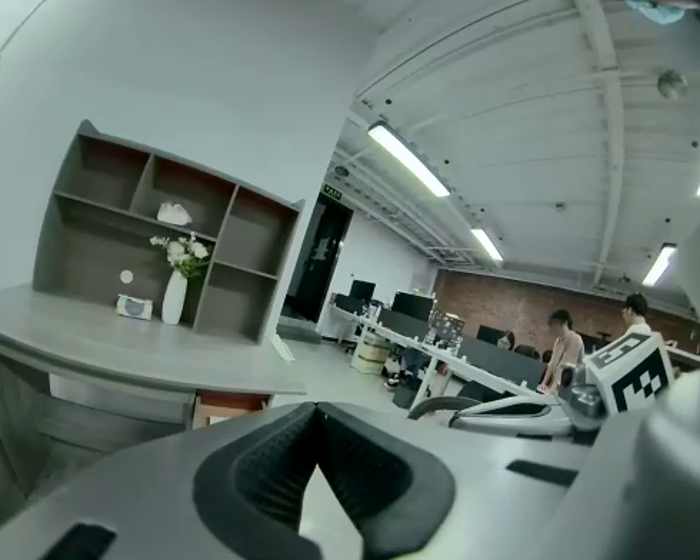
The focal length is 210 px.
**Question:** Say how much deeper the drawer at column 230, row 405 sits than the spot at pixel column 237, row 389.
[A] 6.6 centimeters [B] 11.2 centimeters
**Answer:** [A]

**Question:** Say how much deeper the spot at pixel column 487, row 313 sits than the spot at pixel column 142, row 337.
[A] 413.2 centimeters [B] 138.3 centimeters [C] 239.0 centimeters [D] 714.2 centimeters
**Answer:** [A]

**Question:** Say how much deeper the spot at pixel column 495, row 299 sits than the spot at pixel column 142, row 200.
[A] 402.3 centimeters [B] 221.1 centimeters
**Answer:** [A]

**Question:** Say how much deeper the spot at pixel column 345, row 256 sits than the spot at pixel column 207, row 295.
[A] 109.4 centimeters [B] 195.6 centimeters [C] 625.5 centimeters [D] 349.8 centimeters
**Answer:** [D]

